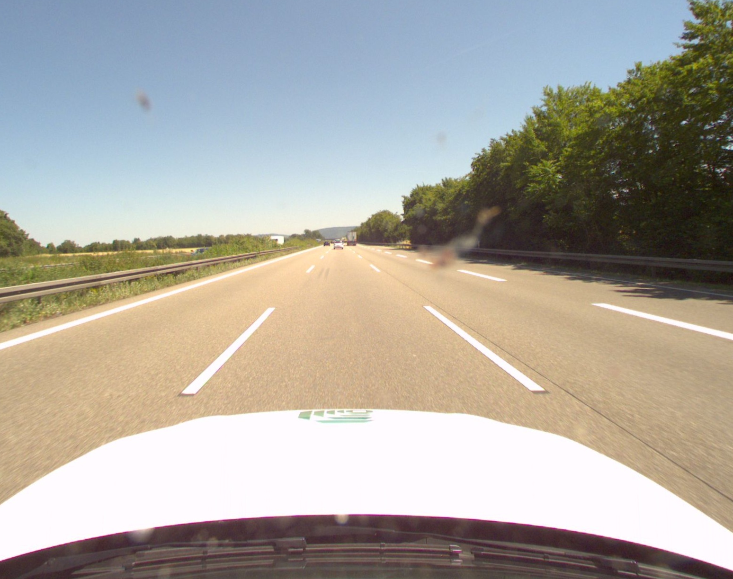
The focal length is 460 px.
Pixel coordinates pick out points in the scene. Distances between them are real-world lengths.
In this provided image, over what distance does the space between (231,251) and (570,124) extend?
21.8 metres

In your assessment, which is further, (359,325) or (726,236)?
(726,236)

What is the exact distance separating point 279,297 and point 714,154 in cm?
1554

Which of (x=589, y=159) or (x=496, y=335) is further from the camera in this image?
(x=589, y=159)

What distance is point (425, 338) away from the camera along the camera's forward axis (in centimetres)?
727

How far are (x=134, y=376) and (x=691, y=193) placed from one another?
66.8 ft

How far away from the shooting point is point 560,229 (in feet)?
92.3

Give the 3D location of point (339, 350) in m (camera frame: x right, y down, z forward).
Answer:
(-0.40, 0.81, 6.48)

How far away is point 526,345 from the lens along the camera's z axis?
270 inches

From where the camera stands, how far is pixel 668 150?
17.4 m

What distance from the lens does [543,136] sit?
28219 mm

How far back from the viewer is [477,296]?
493 inches

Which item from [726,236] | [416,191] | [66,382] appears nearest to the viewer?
[66,382]

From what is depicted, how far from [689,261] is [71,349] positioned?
17086 mm

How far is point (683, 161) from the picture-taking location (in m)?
17.4

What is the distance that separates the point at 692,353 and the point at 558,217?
21266 millimetres

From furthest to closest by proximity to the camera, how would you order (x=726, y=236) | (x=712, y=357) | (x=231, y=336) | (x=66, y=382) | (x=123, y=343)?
(x=726, y=236)
(x=231, y=336)
(x=123, y=343)
(x=712, y=357)
(x=66, y=382)

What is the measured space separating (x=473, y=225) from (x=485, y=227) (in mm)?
3384

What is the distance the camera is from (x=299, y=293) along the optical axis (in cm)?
1345

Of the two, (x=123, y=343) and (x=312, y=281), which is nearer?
(x=123, y=343)

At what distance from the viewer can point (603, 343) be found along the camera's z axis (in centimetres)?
692

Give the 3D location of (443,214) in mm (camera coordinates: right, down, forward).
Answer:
(8076, -8143, 49590)

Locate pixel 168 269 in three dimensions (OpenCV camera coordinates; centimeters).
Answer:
(-780, -78, 1737)
